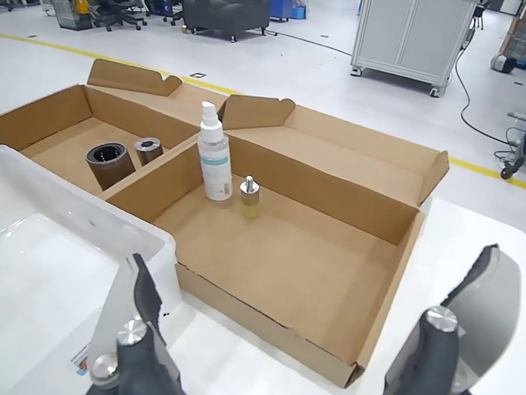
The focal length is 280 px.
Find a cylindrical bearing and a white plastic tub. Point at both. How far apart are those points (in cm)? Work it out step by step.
Cylindrical bearing: at (109, 162), depth ≈ 35.9 cm
White plastic tub: at (28, 252), depth ≈ 34.4 cm
Offset across the image ≈ 15.2 cm
Depth offset = 35.9 - 34.4 = 1.5 cm
Total distance = sqrt(offset across the image^2 + depth offset^2) = sqrt(15.2^2 + 1.5^2) = 15.3 cm
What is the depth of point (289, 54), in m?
3.157
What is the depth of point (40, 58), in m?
2.510
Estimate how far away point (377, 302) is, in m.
0.321
